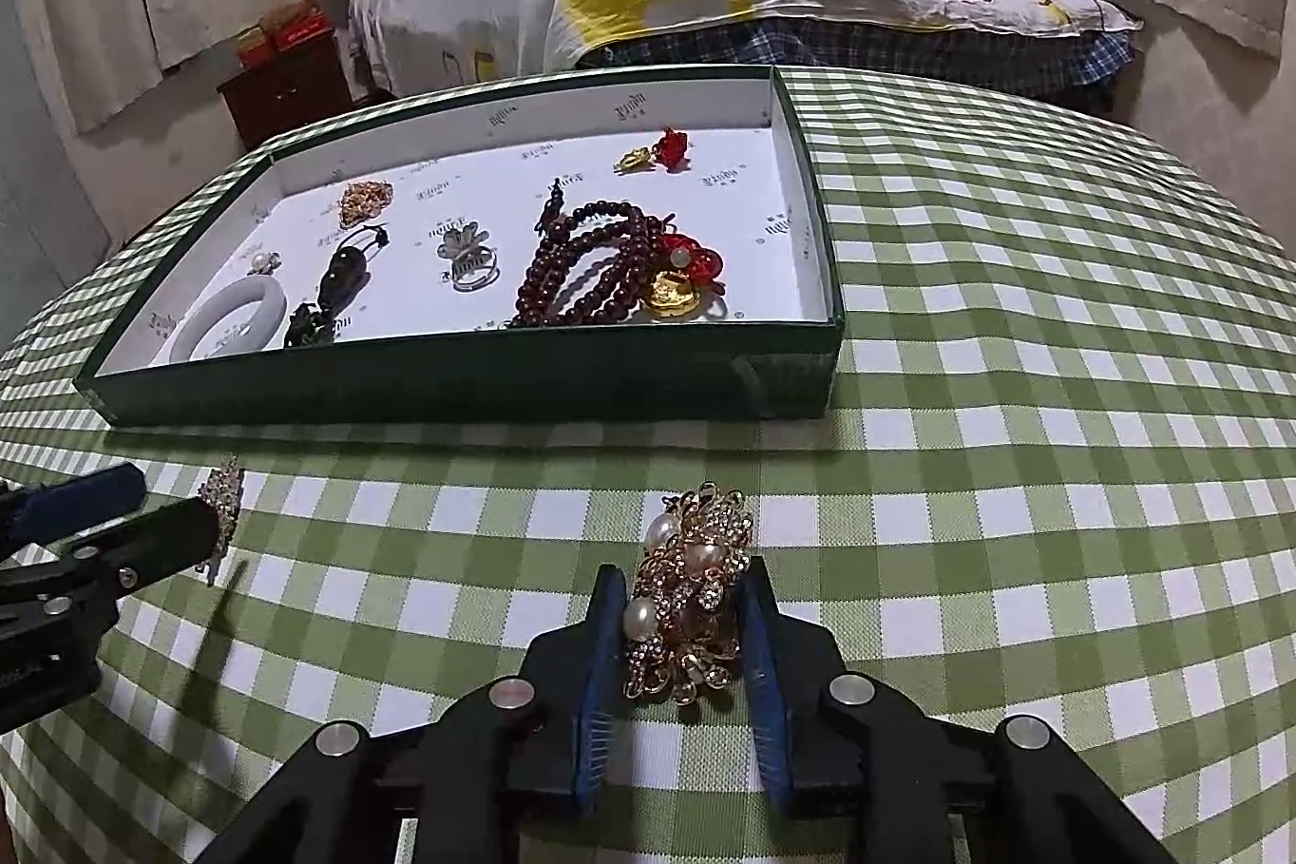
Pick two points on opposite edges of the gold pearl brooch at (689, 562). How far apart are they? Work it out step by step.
True size ≈ 4.8 cm
Edges: (674, 705), (698, 486)
Size in pixels = √((698 - 674)² + (705 - 486)²) = 220 px
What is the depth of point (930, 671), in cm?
11.2
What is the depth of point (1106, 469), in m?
0.138
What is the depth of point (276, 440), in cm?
16.7
